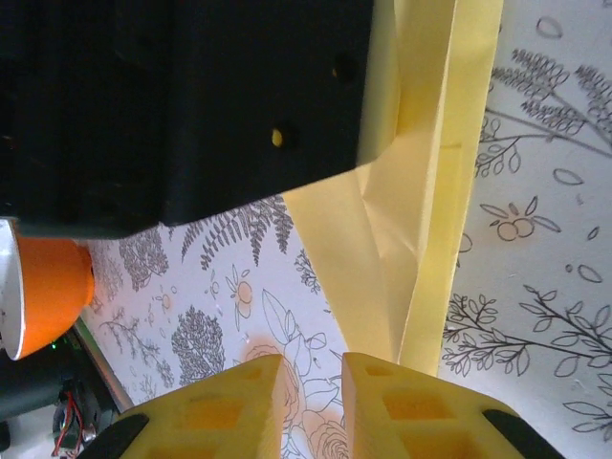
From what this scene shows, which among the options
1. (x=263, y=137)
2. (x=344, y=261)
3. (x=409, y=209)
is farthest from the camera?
(x=344, y=261)

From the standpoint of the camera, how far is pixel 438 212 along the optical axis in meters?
0.11

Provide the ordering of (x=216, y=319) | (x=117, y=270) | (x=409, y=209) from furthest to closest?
(x=117, y=270) > (x=216, y=319) > (x=409, y=209)

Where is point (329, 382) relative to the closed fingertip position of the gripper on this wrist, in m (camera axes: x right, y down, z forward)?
(0.007, 0.024, 0.052)

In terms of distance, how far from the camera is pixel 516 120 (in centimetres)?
9.7

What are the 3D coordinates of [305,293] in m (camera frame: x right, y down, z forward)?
(-0.001, 0.026, 0.151)

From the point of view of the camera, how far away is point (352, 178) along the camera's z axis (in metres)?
0.13

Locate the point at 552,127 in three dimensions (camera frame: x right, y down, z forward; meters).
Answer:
(0.060, -0.025, 0.092)

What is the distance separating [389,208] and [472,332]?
0.04 m

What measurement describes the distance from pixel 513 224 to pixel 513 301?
0.068 ft

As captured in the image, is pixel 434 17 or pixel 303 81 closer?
pixel 303 81

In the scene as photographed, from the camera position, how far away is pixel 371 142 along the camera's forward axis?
75mm

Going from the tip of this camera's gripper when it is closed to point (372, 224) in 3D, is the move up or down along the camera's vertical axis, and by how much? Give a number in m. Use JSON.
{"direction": "up", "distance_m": 0.037}

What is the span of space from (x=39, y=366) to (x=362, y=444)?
1.238 ft

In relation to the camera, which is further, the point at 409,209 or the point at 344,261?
the point at 344,261

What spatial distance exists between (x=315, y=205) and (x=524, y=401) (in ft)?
0.29

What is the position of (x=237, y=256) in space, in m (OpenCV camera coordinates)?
(-0.034, 0.013, 0.181)

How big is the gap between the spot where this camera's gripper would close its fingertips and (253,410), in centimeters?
3.1

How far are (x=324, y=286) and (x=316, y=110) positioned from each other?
0.288 ft

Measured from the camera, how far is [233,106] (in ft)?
0.19

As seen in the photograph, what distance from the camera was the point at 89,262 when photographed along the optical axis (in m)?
0.32

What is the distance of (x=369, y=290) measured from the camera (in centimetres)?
13.0

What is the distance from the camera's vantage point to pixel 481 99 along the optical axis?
0.331ft

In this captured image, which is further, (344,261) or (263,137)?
(344,261)

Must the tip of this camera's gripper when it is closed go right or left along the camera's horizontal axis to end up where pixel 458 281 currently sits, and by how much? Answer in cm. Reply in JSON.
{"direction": "right", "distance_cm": 4.3}

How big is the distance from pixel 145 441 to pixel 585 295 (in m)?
0.10

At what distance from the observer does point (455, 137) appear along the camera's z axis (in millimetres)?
105
